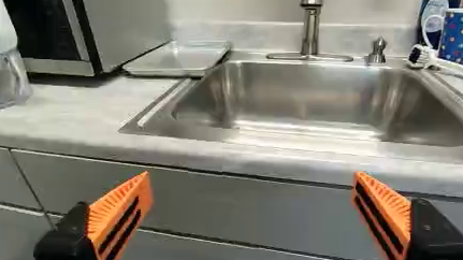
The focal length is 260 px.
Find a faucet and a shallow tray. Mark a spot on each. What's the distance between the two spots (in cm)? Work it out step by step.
Faucet: pixel (312, 14), depth ≈ 71.7 cm
Shallow tray: pixel (177, 58), depth ≈ 76.9 cm
Gap across the image ≈ 40.6 cm
Depth gap = 76.9 - 71.7 = 5.2 cm
Straight-line distance = sqrt(gap across the image^2 + depth gap^2) = sqrt(40.6^2 + 5.2^2) = 40.9 cm
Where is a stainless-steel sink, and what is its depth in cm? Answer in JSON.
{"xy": [347, 146], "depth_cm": 37.6}
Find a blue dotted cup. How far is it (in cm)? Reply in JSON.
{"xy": [462, 35], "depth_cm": 61.9}
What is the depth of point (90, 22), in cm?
54.6
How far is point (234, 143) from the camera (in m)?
0.392
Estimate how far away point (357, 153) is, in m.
0.363
